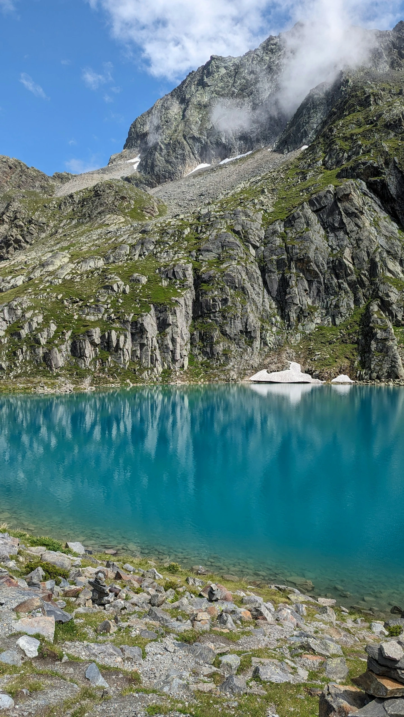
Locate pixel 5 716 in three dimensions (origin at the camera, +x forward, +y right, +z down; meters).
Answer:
(7.64, -3.87, 7.09)

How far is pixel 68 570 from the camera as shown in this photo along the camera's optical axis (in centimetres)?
1780

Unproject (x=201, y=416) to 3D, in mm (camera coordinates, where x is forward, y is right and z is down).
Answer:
(77562, -28, 11725)

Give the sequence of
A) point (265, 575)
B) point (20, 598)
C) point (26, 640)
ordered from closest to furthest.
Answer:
point (26, 640)
point (20, 598)
point (265, 575)

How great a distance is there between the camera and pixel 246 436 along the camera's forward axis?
5972 cm

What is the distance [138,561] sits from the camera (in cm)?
2286

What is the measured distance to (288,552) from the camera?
80.9ft

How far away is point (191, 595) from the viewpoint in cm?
1727

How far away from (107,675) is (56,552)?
12.0m

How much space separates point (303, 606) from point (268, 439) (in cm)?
4003

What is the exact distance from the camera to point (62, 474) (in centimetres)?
4284

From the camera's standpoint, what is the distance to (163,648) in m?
12.0

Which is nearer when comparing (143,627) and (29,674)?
(29,674)

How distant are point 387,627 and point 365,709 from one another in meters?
9.98

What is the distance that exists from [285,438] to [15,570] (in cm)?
4562

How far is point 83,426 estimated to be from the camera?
69688 millimetres

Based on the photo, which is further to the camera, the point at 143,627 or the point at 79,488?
the point at 79,488

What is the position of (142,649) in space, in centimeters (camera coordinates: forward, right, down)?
(1168, -179, 881)

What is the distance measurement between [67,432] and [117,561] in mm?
45918

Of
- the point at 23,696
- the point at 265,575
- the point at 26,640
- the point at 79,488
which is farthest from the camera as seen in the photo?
the point at 79,488

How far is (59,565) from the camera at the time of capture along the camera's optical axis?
18.3m

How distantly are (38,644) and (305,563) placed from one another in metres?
17.2

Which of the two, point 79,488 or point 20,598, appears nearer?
point 20,598
